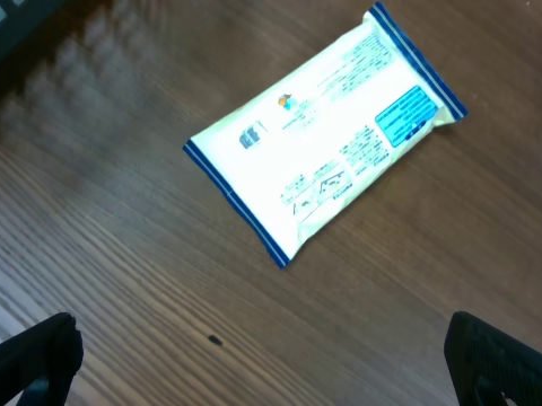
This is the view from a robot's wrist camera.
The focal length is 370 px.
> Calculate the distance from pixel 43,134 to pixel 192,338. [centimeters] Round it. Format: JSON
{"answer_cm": 22}
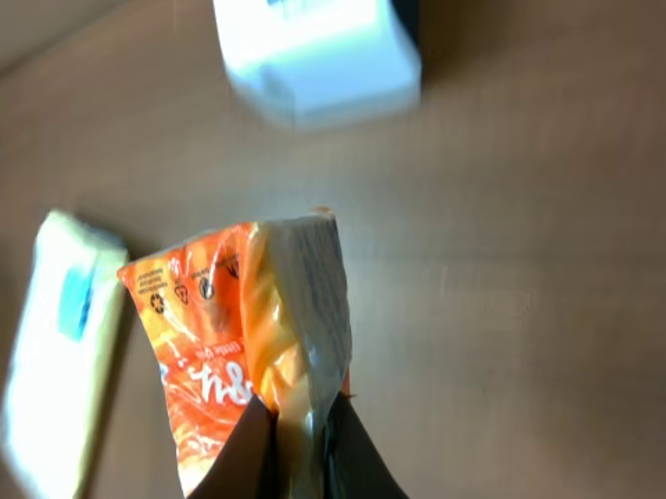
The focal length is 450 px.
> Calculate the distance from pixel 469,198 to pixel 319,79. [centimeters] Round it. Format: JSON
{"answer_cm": 9}
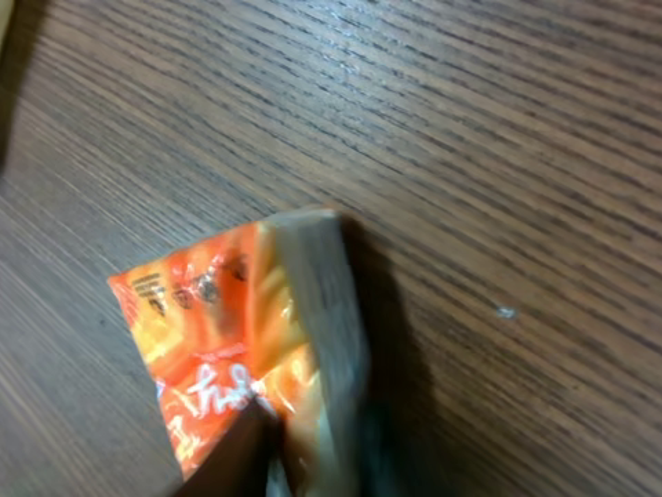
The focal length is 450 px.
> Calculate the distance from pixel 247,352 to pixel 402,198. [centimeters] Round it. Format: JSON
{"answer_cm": 4}
